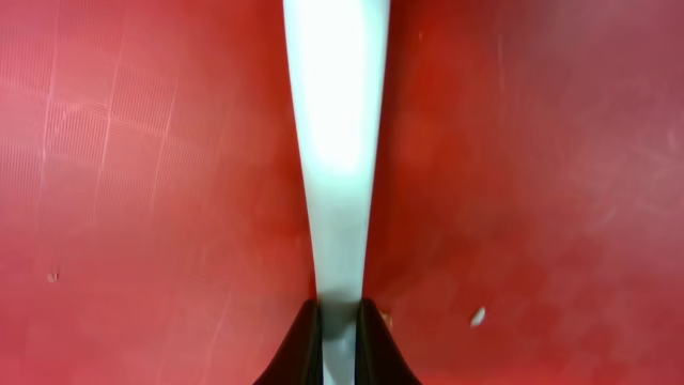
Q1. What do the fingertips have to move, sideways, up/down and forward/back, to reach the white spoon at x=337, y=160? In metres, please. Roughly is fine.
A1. left 0.00 m; up 0.04 m; forward 0.00 m

